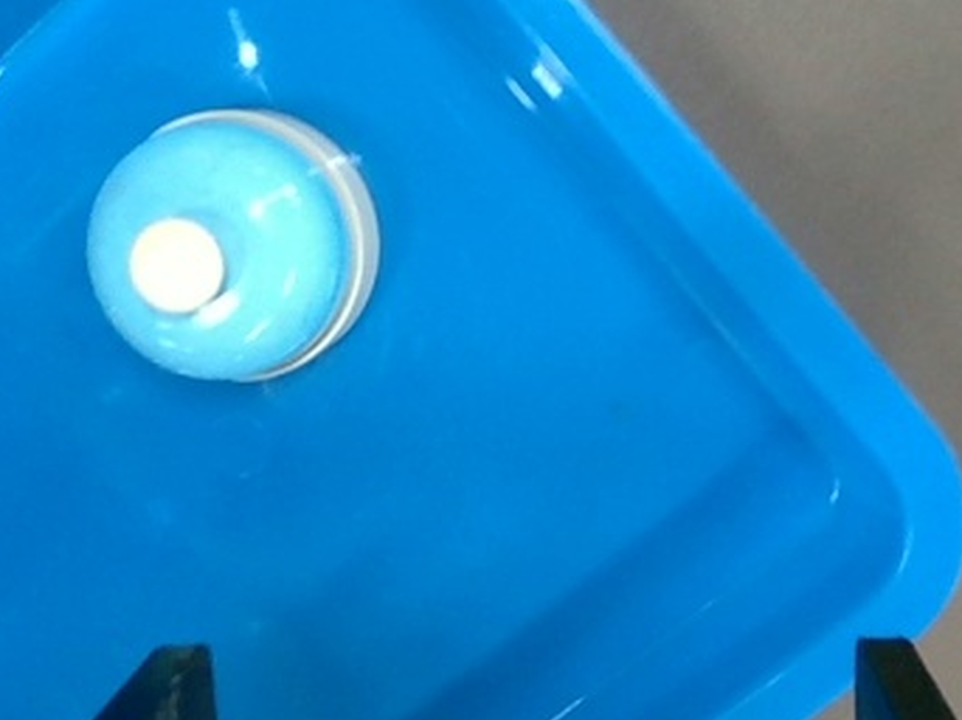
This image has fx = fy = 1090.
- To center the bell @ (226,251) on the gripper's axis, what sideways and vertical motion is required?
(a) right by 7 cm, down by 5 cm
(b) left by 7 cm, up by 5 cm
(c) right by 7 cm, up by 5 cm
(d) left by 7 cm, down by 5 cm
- b
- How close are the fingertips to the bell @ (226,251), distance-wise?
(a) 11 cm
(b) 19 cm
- a
